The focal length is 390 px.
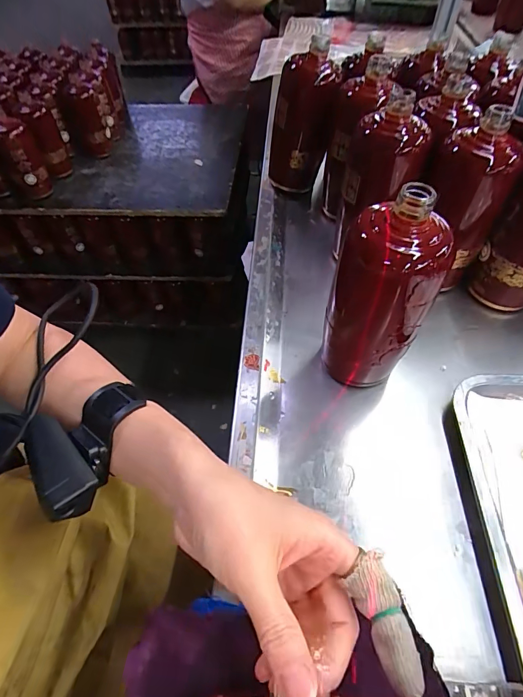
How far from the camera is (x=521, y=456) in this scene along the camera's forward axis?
1.126ft

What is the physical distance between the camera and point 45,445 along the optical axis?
261mm

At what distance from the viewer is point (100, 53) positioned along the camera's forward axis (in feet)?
3.48

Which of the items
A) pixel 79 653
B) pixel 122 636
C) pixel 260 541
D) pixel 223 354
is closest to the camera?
pixel 260 541

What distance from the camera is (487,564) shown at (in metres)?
0.29

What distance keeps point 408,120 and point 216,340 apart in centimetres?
87.9

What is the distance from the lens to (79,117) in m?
0.99

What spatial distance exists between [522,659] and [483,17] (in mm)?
1637

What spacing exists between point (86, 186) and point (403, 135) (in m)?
0.83

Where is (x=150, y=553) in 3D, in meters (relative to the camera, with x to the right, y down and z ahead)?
(-0.108, 0.199, 0.375)

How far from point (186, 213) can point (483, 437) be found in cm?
77.8

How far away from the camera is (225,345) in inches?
47.19

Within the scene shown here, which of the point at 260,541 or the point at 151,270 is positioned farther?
the point at 151,270

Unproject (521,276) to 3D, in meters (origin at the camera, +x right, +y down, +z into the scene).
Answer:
(0.283, -0.078, 0.421)

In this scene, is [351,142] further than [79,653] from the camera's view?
Yes

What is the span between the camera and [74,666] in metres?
0.31

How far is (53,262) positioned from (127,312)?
243 mm

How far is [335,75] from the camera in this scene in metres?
0.51

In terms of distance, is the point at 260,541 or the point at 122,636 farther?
the point at 122,636

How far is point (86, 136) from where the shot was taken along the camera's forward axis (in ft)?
3.36

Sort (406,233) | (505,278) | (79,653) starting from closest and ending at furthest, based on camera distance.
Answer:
(406,233) → (79,653) → (505,278)

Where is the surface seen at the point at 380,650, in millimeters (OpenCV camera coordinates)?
(63, 159, 203)

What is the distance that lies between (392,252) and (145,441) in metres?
0.22
